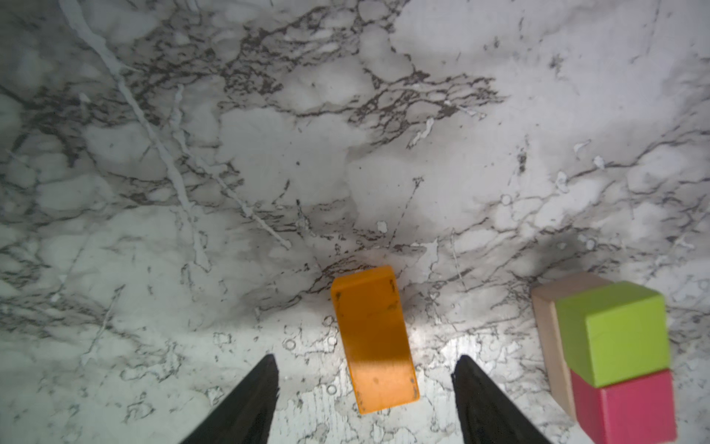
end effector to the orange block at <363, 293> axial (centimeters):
2
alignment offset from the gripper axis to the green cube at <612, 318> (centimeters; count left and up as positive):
[-9, 2]
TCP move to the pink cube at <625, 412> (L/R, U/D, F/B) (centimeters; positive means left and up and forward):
[-10, -2, -1]
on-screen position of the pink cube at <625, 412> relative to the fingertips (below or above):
below
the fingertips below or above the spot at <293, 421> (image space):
above
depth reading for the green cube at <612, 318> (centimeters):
9
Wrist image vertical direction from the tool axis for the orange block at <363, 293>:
up
